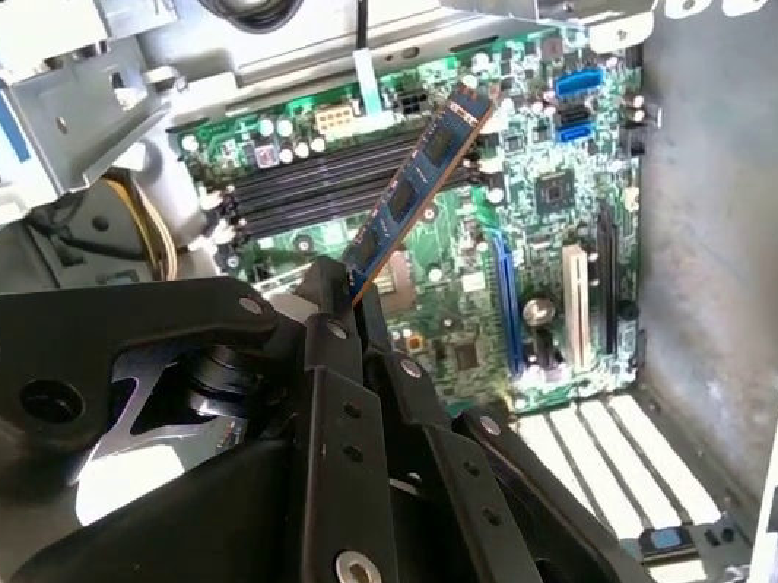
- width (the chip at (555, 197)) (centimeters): 2
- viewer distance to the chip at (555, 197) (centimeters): 33
